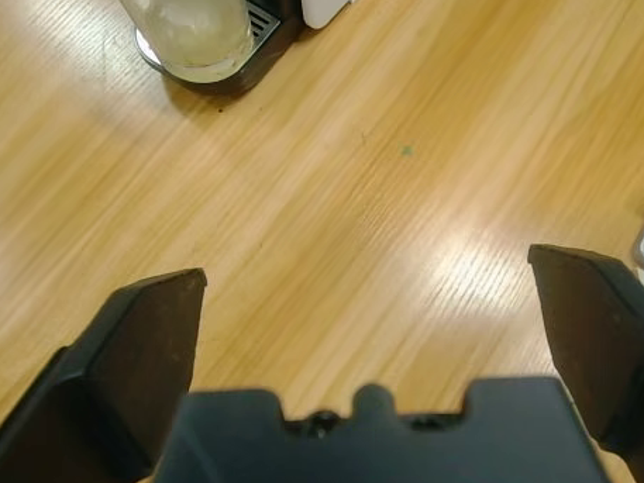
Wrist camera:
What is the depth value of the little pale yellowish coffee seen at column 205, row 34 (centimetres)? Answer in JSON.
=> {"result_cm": 26.4}
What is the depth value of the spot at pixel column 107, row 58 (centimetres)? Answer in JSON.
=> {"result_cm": 33.9}
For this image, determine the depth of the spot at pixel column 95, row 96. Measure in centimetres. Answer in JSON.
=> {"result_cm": 32.8}
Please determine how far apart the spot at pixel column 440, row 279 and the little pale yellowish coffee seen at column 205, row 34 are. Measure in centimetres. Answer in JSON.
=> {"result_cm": 20.1}
